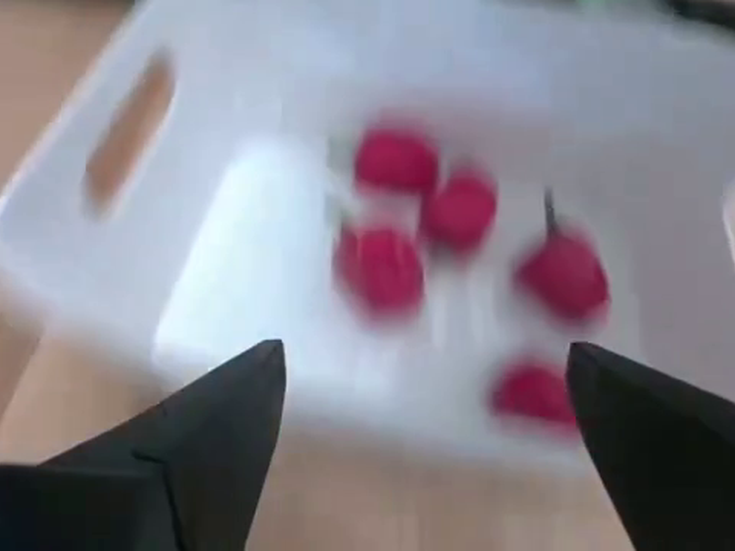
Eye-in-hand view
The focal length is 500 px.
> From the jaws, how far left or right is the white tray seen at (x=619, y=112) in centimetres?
8.2 cm right.
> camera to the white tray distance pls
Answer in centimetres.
Around 19.3 cm.
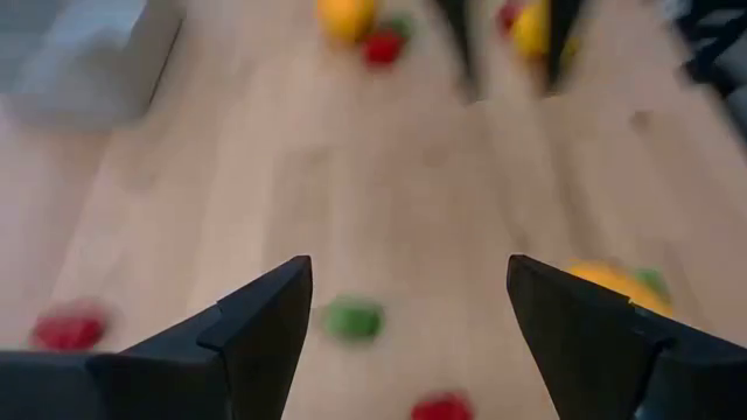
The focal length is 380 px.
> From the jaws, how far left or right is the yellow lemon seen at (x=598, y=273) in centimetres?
12.4 cm right.
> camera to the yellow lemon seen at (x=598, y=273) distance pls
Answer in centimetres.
Around 22.8 cm.
